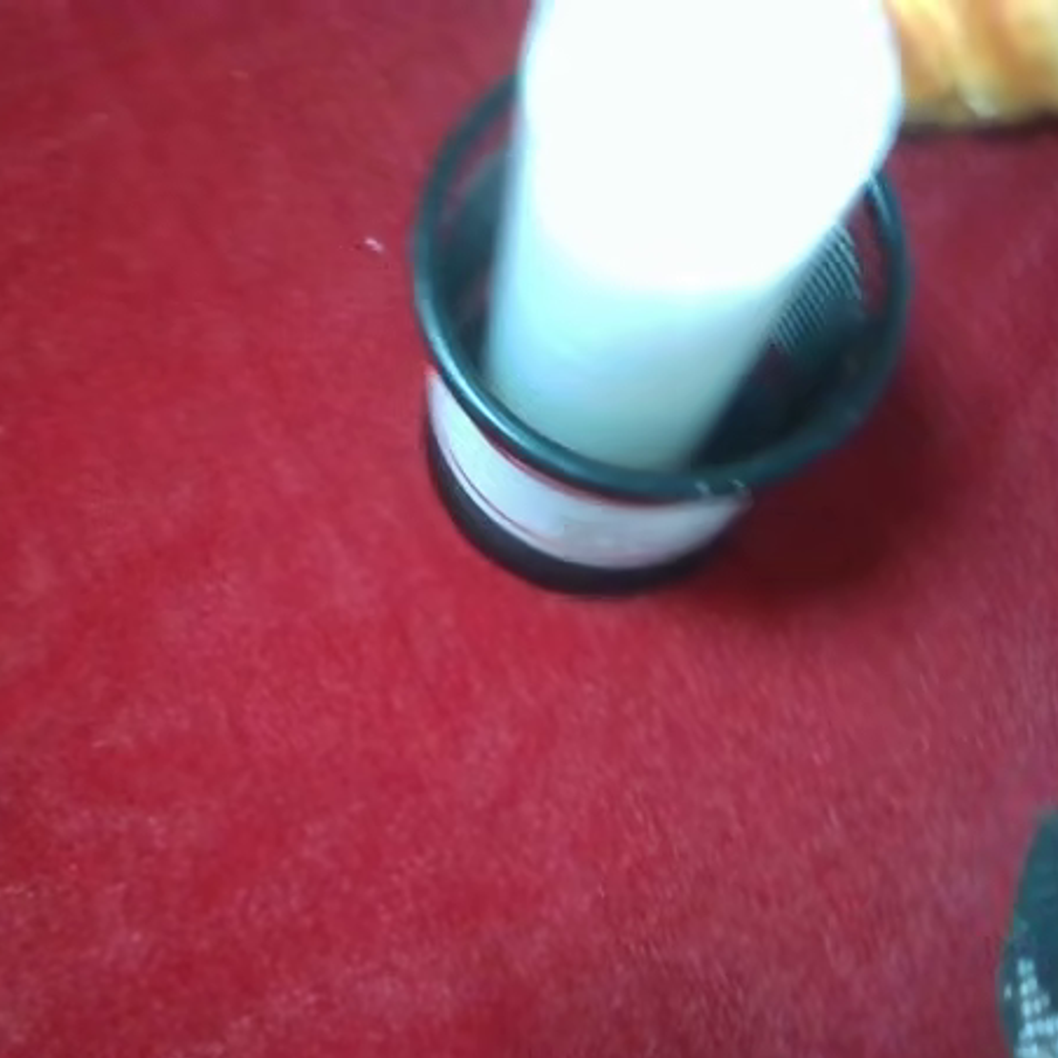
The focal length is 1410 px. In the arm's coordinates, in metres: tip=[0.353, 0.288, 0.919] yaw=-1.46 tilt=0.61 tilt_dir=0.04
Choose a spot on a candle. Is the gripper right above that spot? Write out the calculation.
Candle: pixel (682, 211)
Where the gripper would land: (356, 886)
Offset right in the image ≈ 0.041 m
Offset up in the image ≈ 0.093 m
Image right, in the arm's axes = (cos(yaw), sin(yaw)) = (cos(-1.46), sin(-1.46)) = (0.111, -0.994)
Image up, in the arm's axes = (-sin(yaw), cos(yaw)) = (0.994, 0.111)
Move = offset right × image right + offset up × image up = 0.041 × (0.111, -0.994) + 0.093 × (0.994, 0.111) = (0.097, -0.030) m
New position = tip + move = (0.353, 0.288) + (0.097, -0.030) = (0.450, 0.258) m
Distance to move = √(0.097² + (-0.030)²) = 0.102 m
Lined up (within 0.02 m)? 0.102 ≥ 0.02, so no
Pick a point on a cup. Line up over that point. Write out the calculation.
Cup: pixel (567, 502)
Where the gripper would land: (356, 886)
Offset right in the image ≈ 0.037 m
Offset up in the image ≈ 0.071 m
Image right, in the arm's axes = (cos(yaw), sin(yaw)) = (cos(-1.46), sin(-1.46)) = (0.111, -0.994)
Image up, in the arm's axes = (-sin(yaw), cos(yaw)) = (0.994, 0.111)
Move = offset right × image right + offset up × image up = 0.037 × (0.111, -0.994) + 0.071 × (0.994, 0.111) = (0.075, -0.029) m
New position = tip + move = (0.353, 0.288) + (0.075, -0.029) = (0.428, 0.259) m
Distance to move = √(0.075² + (-0.029)²) = 0.080 m
Lined up before the move (within 0.02 m)? 0.080 ≥ 0.02, so no
